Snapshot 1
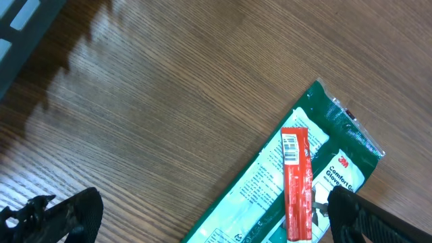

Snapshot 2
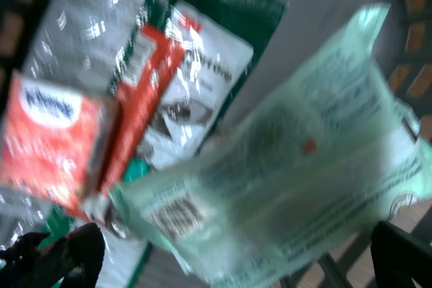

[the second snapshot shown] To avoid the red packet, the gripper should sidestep right.
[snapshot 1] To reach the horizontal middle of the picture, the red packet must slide left.
